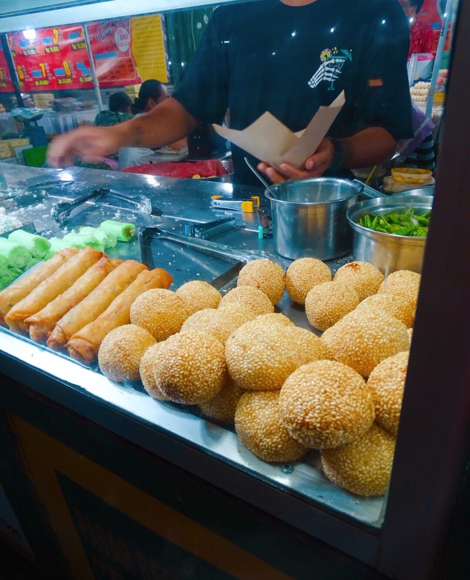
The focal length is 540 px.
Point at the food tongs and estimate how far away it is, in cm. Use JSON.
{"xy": [70, 206], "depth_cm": 101.4}
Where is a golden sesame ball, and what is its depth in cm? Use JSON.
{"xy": [325, 404], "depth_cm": 41.5}
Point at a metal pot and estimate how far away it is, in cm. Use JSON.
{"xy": [314, 216], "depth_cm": 73.2}
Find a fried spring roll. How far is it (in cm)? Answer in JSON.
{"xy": [114, 315], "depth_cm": 61.0}
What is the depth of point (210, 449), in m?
0.476
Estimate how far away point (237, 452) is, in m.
0.472
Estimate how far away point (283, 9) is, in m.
1.075
